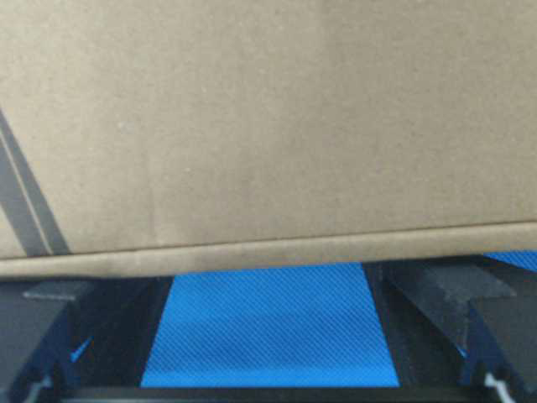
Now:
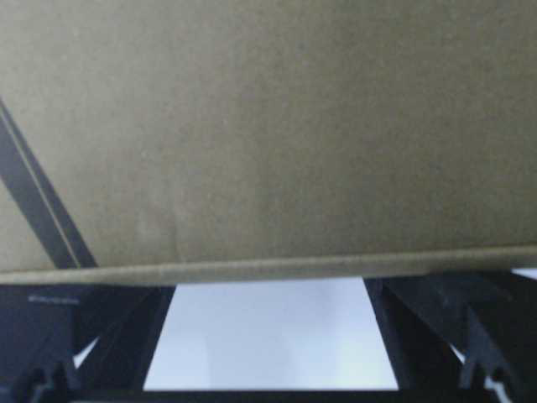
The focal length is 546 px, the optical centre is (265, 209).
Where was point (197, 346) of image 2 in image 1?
out of view
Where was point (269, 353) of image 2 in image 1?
out of view
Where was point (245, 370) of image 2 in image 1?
out of view
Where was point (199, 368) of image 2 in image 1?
out of view
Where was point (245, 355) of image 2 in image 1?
out of view
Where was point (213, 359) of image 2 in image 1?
out of view
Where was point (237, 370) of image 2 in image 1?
out of view
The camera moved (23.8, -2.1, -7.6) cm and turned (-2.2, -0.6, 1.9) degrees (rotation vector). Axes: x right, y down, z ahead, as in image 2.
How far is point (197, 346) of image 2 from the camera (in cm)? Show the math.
Same point in image 1: out of view, so can't triangulate
Depth ~ 27.9 cm
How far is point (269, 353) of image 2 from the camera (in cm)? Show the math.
Same point in image 1: out of view, so can't triangulate
Depth ~ 28.0 cm
